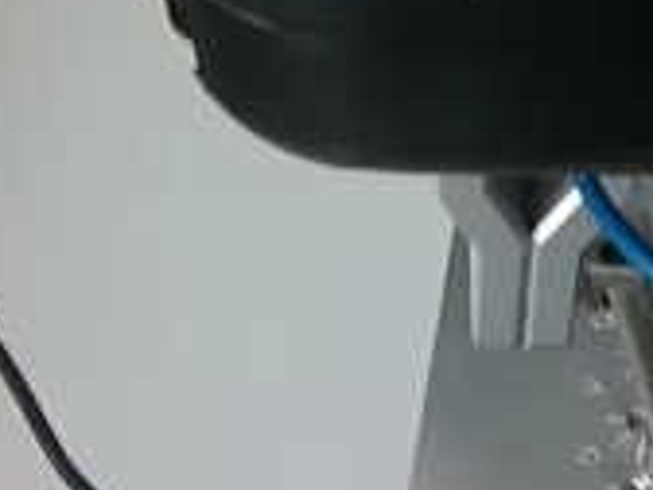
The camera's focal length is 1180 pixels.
- What's the range from the camera to pixel [246, 320] in cm?
= 110
- Could you tell me how far apart pixel [441, 375] and pixel [169, 180] really are in cm?
= 91
- What is the range offset of pixel [95, 56] behind pixel [126, 433] in cm?
= 26
- For this image, is pixel [441, 375] less than 19 cm away from the camera?
= Nope.
- Say how far pixel [126, 433] is from pixel [99, 320]. I need it in cm.
= 13
- Does pixel [464, 414] sit beyond the 10 cm mark from the camera?
= Yep.
- What's the depth of pixel [99, 320] in this frame in cm?
= 117
- Tell me the distance from the camera to pixel [169, 180]. I need it in cm.
= 122
